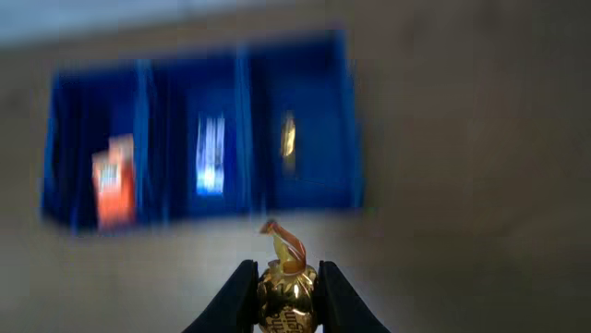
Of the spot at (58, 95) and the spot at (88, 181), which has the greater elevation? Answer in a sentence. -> The spot at (58, 95) is higher.
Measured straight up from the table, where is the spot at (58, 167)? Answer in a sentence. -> It's 7.5 centimeters up.
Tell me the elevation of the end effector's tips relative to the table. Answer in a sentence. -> The drop is 22.4 centimeters.
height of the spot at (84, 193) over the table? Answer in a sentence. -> It's 4.7 centimeters up.
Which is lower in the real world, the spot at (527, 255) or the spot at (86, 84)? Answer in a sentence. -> The spot at (527, 255) is lower.
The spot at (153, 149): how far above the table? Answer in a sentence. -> It's 7.0 centimeters up.
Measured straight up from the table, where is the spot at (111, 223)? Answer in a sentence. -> It's 3.7 centimeters up.
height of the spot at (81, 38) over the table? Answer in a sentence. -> Its height is 0.0 centimeters.
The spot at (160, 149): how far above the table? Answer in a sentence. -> It's 5.8 centimeters up.
